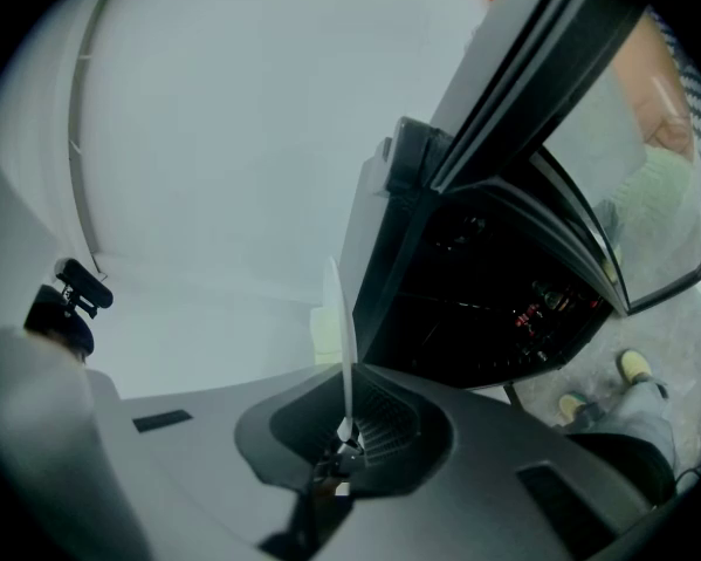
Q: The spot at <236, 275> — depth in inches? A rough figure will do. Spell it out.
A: twenty-eight inches
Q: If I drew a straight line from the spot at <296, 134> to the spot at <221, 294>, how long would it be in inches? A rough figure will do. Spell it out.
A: thirty-one inches
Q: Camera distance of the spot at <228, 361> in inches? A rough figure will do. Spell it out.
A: twenty-four inches
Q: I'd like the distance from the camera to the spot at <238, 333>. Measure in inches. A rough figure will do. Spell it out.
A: twenty-eight inches
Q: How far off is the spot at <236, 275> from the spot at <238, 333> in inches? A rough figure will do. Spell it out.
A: ten inches
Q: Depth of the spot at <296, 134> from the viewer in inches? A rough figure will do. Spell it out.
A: eighteen inches
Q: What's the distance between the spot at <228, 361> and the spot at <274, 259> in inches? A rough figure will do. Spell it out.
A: eighteen inches
